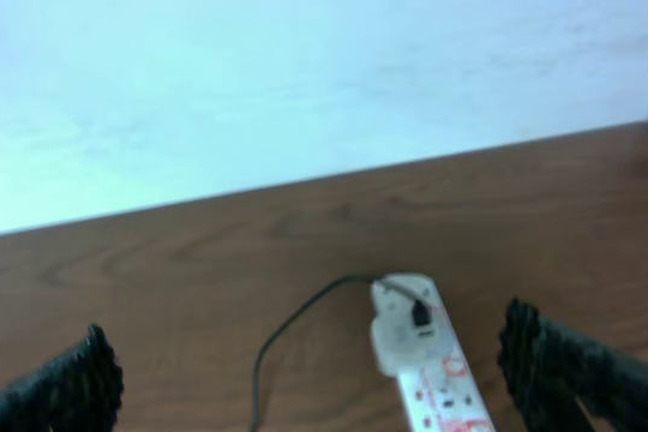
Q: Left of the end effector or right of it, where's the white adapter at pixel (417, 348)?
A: right
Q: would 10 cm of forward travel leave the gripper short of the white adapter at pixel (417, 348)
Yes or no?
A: yes
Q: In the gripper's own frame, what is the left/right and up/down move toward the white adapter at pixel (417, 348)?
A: right: 10.4 cm; down: 17.4 cm
